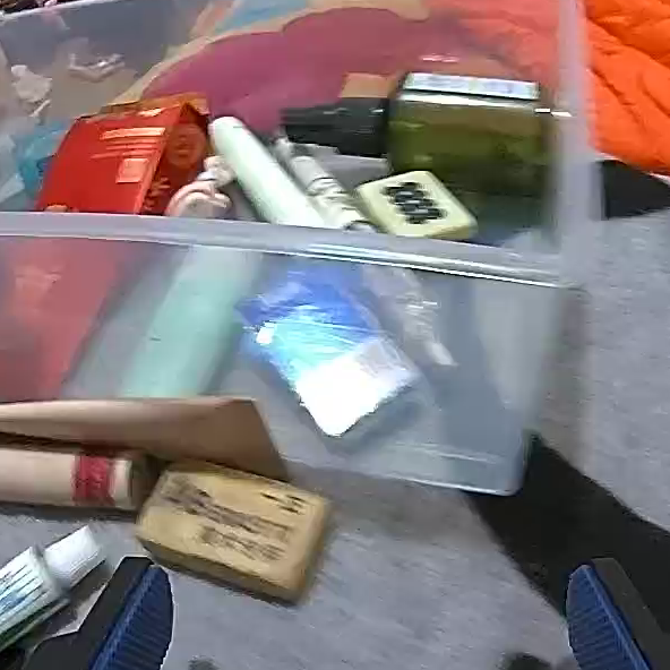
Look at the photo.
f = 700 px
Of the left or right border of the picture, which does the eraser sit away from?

right

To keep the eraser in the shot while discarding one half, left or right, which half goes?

right

